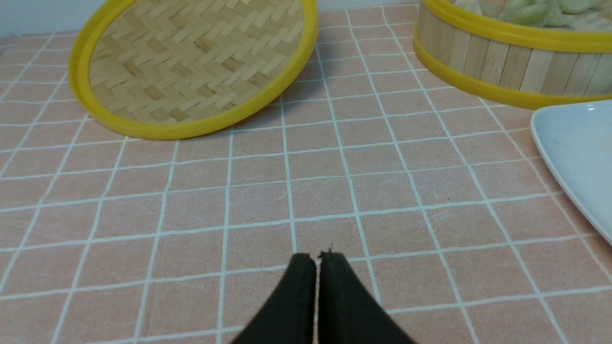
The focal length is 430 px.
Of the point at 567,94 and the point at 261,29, the point at 261,29 is higher.
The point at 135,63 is 3.5cm above the work surface.
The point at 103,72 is 3.5cm above the work surface.
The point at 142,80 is 2.6cm above the work surface.
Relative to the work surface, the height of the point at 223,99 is 1.5cm.
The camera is 23.2cm above the work surface.
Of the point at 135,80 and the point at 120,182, the point at 120,182 is lower.
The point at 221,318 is 0.0cm above the work surface.
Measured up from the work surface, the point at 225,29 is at 4.2cm.
